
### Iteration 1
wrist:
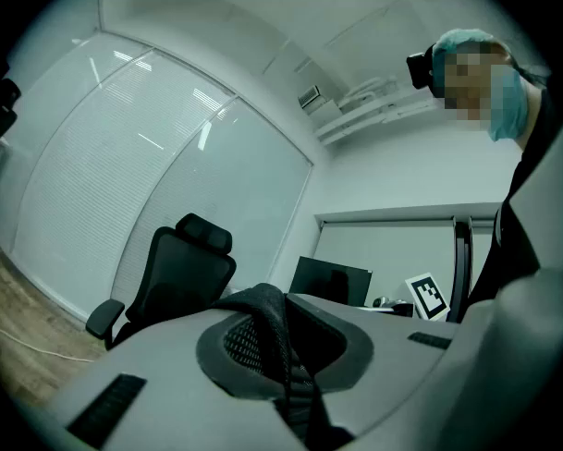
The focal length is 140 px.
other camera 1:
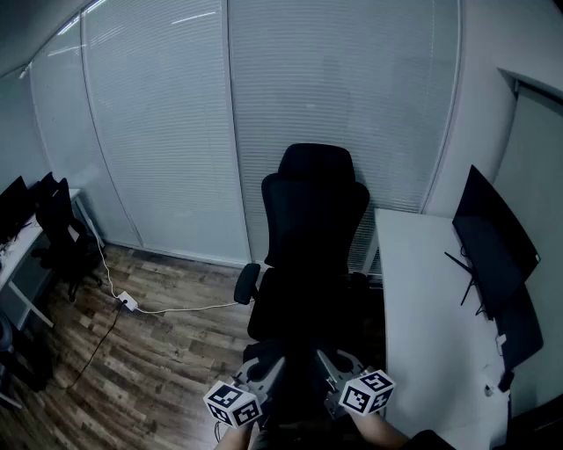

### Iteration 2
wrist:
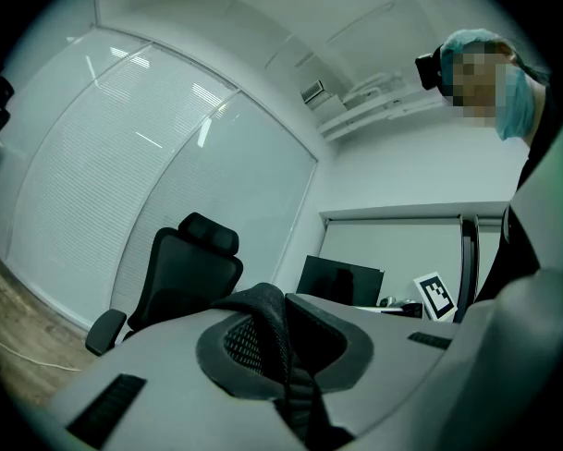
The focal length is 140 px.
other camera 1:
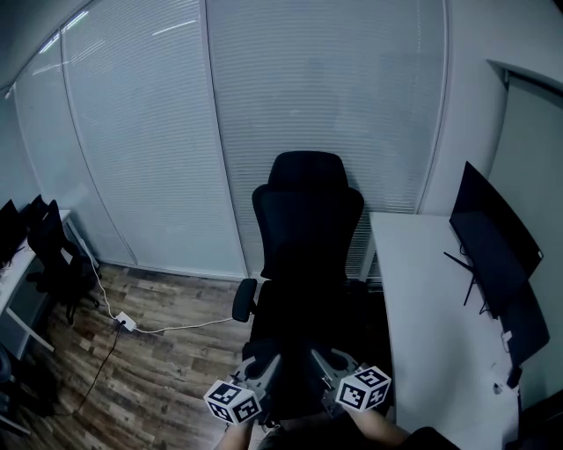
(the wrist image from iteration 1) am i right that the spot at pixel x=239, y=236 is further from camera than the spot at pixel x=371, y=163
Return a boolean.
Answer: False
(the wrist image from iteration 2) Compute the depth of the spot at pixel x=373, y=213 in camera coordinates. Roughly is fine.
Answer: 124 cm.
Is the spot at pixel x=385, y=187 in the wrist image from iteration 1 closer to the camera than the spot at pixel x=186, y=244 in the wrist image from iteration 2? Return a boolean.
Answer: False
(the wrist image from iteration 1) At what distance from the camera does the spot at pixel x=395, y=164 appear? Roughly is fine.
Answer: 118 cm.
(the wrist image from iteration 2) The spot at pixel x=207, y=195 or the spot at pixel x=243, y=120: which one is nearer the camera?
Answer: The spot at pixel x=207, y=195.
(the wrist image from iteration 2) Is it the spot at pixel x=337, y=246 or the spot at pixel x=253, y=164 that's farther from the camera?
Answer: The spot at pixel x=337, y=246.
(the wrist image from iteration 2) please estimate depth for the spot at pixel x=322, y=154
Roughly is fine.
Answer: 171 cm.
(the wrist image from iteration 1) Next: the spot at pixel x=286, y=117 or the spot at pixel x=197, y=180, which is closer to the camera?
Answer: The spot at pixel x=197, y=180.
